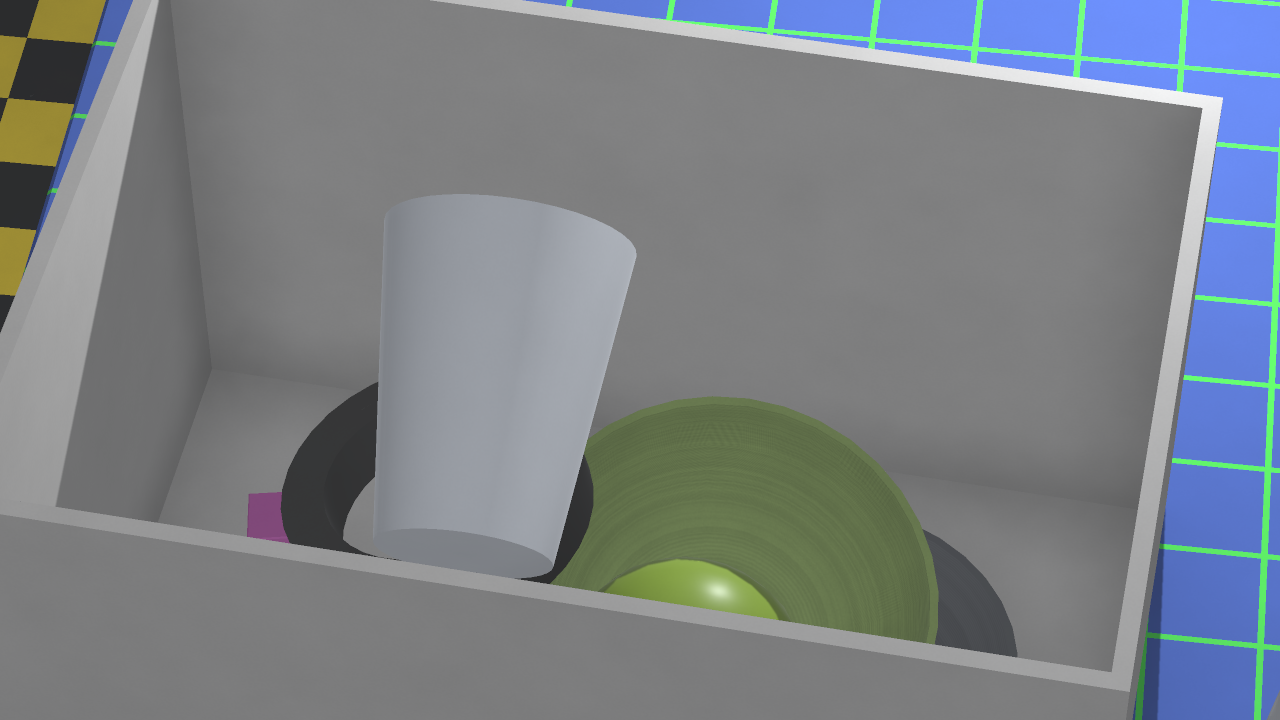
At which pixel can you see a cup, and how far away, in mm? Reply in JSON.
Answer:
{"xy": [489, 376], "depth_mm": 1429}

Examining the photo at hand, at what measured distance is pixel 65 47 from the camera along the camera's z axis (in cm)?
278.6

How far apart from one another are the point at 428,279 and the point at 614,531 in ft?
0.547

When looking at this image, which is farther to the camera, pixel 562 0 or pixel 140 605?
pixel 562 0

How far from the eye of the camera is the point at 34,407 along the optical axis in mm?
1453

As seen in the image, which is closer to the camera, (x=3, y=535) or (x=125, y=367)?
(x=3, y=535)

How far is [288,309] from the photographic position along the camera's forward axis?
166.5cm

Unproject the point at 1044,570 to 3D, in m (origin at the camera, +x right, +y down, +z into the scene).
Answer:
(0.152, 0.079, 1.634)

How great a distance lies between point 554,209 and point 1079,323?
0.780ft

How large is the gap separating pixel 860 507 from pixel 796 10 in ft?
1.122

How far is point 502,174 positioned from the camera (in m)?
1.585

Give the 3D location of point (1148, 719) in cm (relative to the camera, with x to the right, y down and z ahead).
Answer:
(18.6, 13.1, 159.1)

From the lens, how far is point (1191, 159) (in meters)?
1.509

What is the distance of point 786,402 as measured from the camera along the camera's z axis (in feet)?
5.405

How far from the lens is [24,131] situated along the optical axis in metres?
2.736

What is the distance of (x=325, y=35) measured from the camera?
154.9cm

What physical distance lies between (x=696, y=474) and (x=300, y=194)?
0.602 feet

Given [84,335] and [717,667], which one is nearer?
[717,667]
